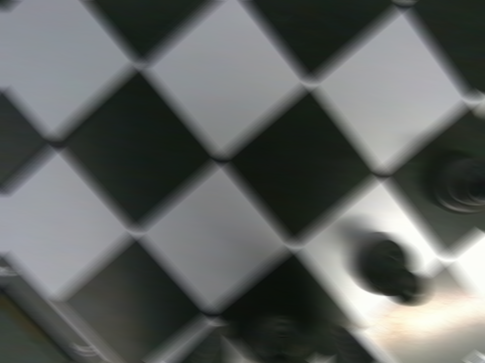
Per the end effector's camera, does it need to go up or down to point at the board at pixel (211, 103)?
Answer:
up
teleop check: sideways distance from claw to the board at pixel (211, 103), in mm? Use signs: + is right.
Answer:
-19
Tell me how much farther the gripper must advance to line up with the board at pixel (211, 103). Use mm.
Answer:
30
